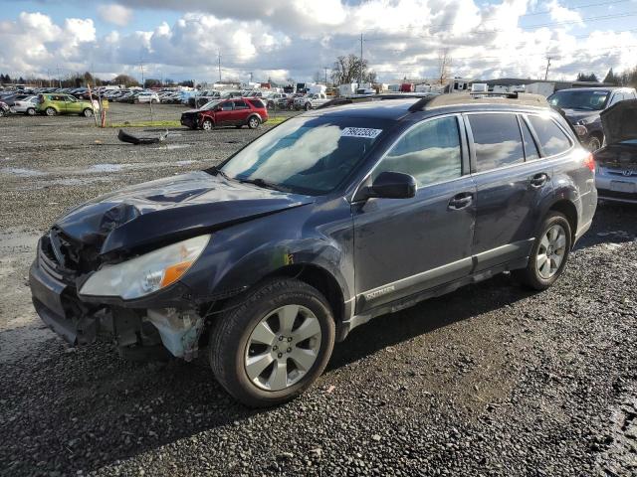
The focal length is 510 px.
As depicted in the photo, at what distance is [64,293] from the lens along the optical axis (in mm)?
2922

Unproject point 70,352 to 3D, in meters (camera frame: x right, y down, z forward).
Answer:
(-1.80, 0.83, 3.69)

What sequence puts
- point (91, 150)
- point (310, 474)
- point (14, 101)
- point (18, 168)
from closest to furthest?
point (310, 474), point (18, 168), point (91, 150), point (14, 101)

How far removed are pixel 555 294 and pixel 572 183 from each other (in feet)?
3.51

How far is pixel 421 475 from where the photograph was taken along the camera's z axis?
2564mm

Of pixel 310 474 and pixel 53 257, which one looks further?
pixel 53 257

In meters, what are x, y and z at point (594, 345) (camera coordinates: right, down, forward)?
(2.13, 0.82, 3.91)

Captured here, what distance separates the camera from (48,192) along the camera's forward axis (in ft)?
31.2

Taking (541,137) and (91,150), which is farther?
(91,150)

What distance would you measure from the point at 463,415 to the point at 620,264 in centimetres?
378

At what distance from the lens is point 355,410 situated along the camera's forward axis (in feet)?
10.1

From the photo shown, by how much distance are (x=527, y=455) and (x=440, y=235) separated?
1.58 metres

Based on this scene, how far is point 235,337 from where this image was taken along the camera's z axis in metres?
2.81

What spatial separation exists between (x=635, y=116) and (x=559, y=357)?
21.0ft

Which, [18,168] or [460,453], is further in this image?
[18,168]

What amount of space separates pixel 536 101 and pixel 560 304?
1.94 metres

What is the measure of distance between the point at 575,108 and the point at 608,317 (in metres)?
9.86

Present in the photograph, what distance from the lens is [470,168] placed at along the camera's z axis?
3959mm

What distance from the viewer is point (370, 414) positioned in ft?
9.97

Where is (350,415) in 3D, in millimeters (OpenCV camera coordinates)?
(193, 1059, 3029)

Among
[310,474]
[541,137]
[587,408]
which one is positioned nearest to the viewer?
[310,474]

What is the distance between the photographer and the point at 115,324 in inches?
111

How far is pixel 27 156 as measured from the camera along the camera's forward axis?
14.8 meters
